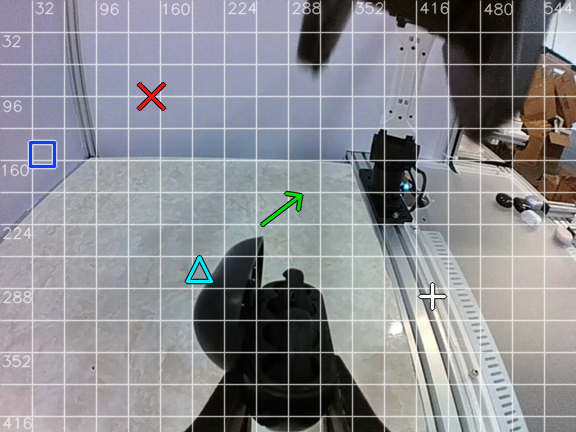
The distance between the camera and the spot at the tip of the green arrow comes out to 594 millimeters.
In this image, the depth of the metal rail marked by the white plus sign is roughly 384 millimeters.
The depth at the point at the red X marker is 701 millimeters.
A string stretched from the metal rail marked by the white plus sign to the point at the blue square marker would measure 856 millimeters.
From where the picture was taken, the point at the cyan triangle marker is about 415 millimeters away.
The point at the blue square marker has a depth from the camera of 574 millimeters.
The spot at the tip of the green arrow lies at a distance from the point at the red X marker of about 471 millimeters.
